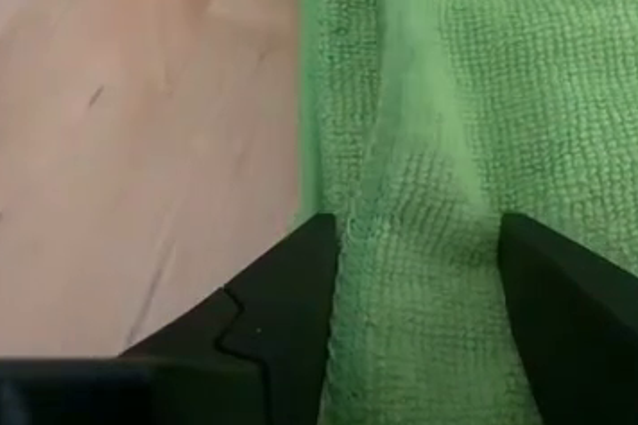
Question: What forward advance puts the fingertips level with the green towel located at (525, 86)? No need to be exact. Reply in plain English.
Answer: Roughly 2 centimetres ahead of the tips.

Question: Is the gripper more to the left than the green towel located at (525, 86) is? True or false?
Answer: True.

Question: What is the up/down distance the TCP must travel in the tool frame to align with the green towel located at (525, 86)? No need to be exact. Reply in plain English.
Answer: Looks like 2 centimetres up.

